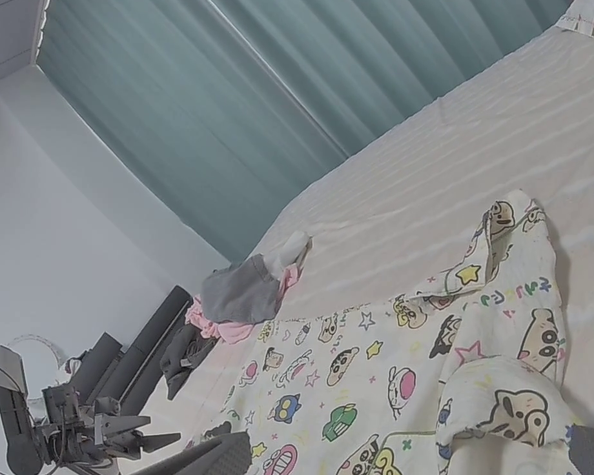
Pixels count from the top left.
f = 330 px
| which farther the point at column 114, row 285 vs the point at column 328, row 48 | the point at column 114, row 285 |
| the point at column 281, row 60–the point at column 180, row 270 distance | 1.87 meters |
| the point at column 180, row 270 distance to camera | 2.86 meters |
